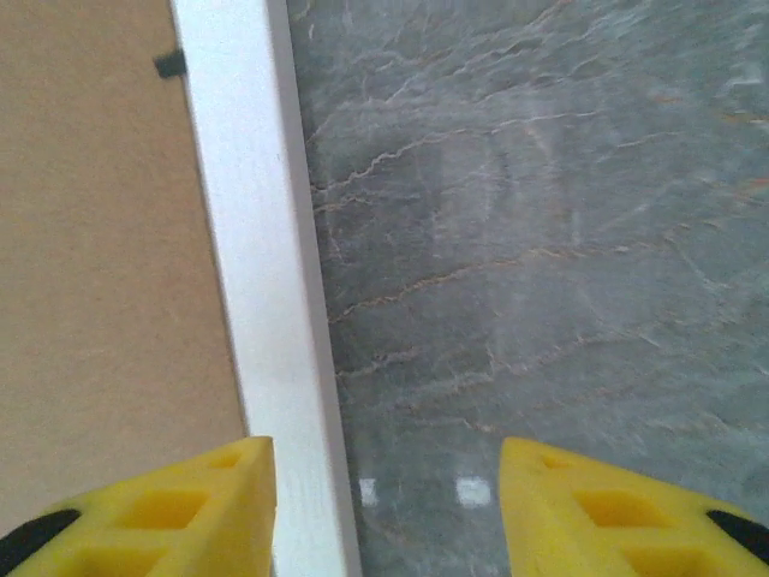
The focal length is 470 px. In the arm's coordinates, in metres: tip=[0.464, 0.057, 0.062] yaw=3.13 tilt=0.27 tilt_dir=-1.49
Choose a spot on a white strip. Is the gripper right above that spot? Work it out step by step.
White strip: at (236, 41)
Going straight down, the gripper lands at: (394, 376)
Error right in the image ≈ -0.037 m
Error up in the image ≈ 0.087 m
Image right, in the arm's axes = (cos(yaw), sin(yaw)) = (cos(3.13), sin(3.13)) = (-1.000, 0.012)
Image up, in the arm's axes = (-sin(yaw), cos(yaw)) = (-0.012, -1.000)
Move = error right × image right + error up × image up = -0.037 × (-1.000, 0.012) + 0.087 × (-0.012, -1.000) = (0.036, -0.087) m
Goal = tip + move = (0.464, 0.057) + (0.036, -0.087) = (0.500, -0.030) m
Length of the move = √(0.036² + (-0.087)²) = 0.094 m
Lined up (within 0.02 m)? 0.094 ≥ 0.02, so no
